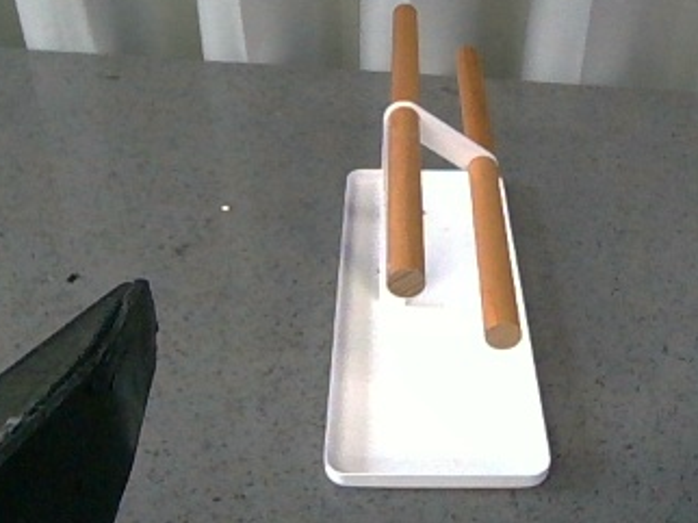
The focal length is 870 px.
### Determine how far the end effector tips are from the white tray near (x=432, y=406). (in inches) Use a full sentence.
Measured from the fingertips, the white tray near (x=432, y=406) is 14 in away.

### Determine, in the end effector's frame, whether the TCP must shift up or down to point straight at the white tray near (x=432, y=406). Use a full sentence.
In the end effector's frame, the vertical direction toward the white tray near (x=432, y=406) is down.

